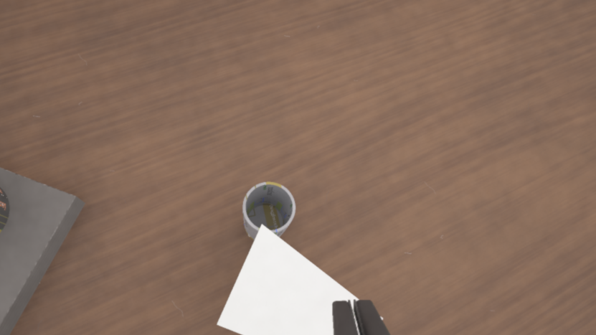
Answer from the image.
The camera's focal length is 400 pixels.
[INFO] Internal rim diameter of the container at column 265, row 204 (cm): 3.3 cm
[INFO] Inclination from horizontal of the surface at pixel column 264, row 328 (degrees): 50 deg
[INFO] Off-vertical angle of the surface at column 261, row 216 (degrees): 90 deg
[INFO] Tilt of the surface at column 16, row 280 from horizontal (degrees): 0 deg
